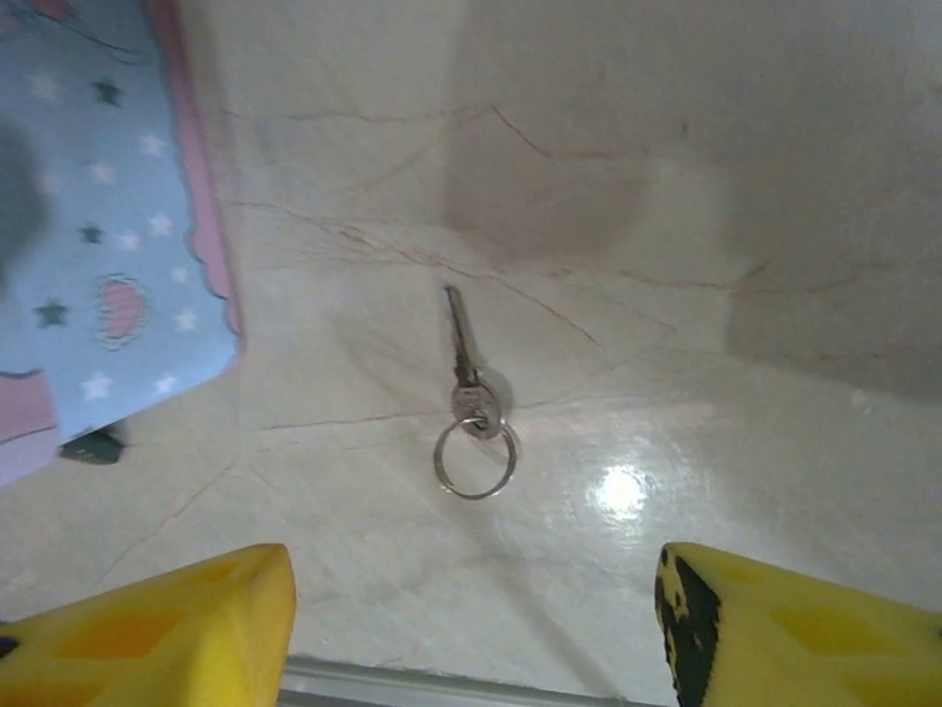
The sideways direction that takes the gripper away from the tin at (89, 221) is right.
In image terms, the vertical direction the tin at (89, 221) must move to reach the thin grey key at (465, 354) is down.
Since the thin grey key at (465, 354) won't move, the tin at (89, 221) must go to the right in the image to meet it.
